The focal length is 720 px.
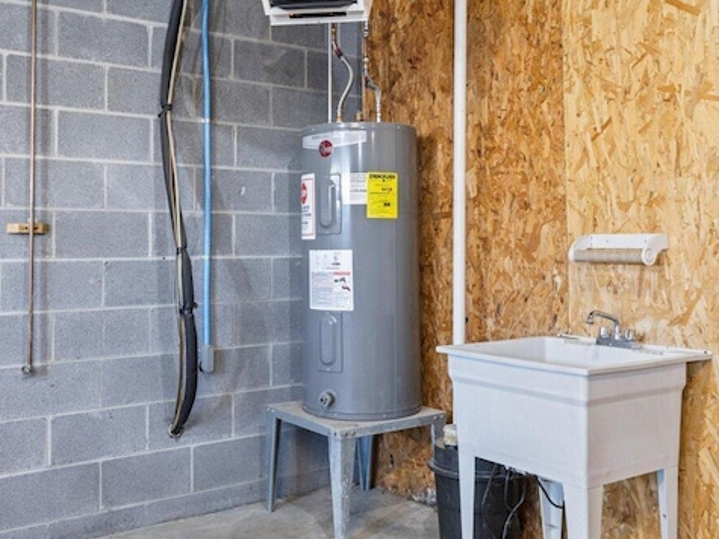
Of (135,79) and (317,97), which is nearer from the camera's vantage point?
(135,79)

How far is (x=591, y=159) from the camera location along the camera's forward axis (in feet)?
7.90

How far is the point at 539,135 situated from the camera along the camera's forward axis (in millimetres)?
2572

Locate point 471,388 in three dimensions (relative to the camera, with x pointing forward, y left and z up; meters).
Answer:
(2.17, -0.33, -0.35)

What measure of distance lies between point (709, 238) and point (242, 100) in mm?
1837

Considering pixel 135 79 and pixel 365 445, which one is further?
pixel 365 445

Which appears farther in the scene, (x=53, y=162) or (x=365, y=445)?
(x=365, y=445)

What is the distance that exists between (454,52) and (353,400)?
137 cm

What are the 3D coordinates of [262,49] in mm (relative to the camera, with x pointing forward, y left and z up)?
(3049, 416, 946)

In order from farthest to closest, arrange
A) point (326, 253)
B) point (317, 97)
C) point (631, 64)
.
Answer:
1. point (317, 97)
2. point (326, 253)
3. point (631, 64)

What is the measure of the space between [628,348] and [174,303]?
1.66 metres

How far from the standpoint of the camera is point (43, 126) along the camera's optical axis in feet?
8.30

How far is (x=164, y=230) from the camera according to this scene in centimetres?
280

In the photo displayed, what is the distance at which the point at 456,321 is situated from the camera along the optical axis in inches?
107

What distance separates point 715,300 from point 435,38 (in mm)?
1533

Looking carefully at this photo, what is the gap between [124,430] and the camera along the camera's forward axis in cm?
272

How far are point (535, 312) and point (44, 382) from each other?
70.0 inches

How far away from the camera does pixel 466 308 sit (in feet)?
9.33

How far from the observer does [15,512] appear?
248cm

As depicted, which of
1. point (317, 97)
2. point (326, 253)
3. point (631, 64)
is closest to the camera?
point (631, 64)

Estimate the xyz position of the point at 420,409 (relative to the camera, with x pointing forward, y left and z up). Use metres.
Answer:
(2.88, -0.24, -0.55)

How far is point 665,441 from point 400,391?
98 cm

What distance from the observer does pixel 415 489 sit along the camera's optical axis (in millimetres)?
3105
